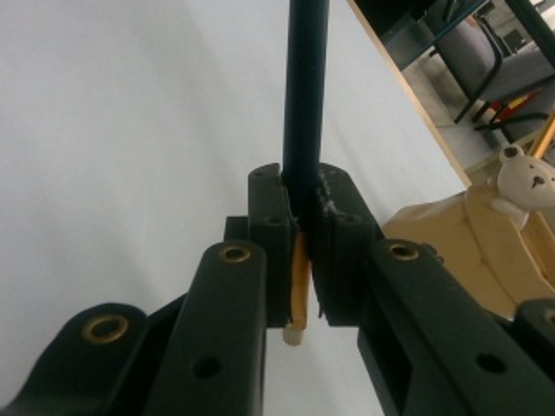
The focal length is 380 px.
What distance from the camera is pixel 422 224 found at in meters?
0.218

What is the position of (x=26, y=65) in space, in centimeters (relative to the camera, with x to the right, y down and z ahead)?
(-10.0, -5.7, 14.7)

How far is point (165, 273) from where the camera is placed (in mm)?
144

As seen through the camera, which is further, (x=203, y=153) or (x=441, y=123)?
(x=441, y=123)

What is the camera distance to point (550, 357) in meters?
0.056

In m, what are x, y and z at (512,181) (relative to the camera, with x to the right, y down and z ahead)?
(0.113, -0.013, 0.183)

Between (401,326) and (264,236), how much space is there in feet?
0.109

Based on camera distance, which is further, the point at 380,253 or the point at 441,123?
the point at 441,123

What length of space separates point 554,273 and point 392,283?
0.210 meters

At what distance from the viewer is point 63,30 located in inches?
6.53

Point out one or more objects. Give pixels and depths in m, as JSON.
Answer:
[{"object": "dark blue pen", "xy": [306, 96], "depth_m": 0.096}]

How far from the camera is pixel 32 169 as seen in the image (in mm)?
130

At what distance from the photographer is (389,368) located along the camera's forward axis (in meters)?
0.070

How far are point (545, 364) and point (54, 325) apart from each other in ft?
0.403

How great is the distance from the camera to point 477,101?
3.403 m

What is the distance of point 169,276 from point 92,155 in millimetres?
57

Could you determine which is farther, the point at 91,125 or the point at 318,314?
the point at 318,314

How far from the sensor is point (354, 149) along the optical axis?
11.29 inches
